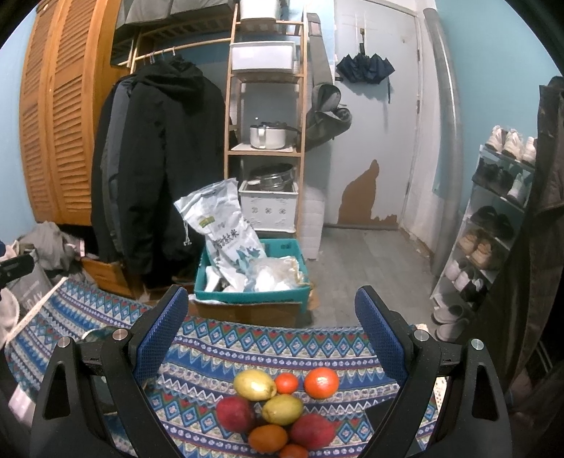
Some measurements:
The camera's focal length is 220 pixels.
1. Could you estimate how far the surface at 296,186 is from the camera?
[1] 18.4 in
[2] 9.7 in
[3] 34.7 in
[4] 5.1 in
[3]
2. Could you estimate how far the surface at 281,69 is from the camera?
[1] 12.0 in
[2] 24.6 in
[2]
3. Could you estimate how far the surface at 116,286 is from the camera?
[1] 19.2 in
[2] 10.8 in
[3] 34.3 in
[3]
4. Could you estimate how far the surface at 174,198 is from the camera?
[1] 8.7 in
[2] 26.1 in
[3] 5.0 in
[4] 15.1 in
[2]
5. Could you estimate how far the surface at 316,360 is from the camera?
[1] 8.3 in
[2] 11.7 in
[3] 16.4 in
[3]
